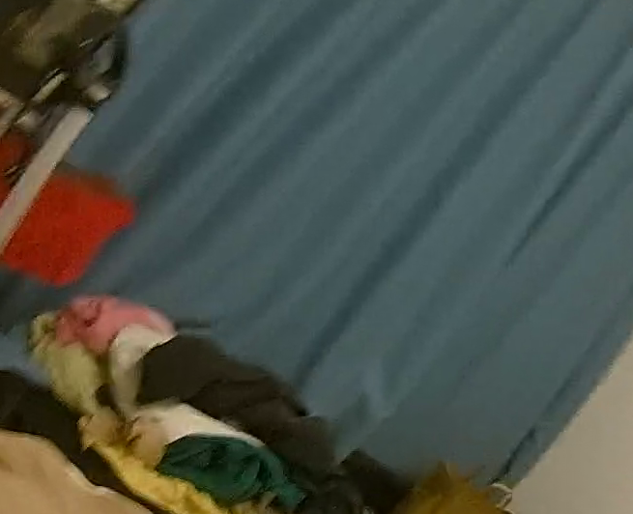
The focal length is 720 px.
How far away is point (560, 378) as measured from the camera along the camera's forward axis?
7.464 feet

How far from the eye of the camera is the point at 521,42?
1943 mm

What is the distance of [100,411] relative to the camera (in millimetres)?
1345

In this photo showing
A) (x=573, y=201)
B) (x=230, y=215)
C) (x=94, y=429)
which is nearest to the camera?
(x=94, y=429)

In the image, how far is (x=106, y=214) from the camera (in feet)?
3.962

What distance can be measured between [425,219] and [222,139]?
603 mm

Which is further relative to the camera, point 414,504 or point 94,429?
point 414,504

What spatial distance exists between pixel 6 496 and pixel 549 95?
189.9 centimetres

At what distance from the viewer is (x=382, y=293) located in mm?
1858

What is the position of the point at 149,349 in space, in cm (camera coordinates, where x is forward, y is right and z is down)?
(138.7, -32.7, 17.6)

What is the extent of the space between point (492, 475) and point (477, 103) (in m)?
1.176

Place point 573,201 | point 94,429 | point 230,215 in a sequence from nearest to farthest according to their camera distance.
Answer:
point 94,429 < point 230,215 < point 573,201

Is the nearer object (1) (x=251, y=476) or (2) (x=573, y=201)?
(1) (x=251, y=476)

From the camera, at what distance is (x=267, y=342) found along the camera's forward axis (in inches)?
68.93

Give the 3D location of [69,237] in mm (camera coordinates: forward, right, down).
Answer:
(1191, -419, -44)

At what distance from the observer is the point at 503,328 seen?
6.927ft

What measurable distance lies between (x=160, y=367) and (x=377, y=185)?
0.745m

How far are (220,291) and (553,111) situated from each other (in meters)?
1.105

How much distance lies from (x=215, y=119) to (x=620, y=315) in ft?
5.093

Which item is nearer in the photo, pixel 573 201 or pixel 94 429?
pixel 94 429

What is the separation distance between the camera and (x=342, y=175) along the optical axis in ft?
5.761

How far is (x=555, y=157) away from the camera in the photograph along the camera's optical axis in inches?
80.61

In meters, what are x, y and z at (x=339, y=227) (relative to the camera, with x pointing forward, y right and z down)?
(1.772, 0.057, -0.073)
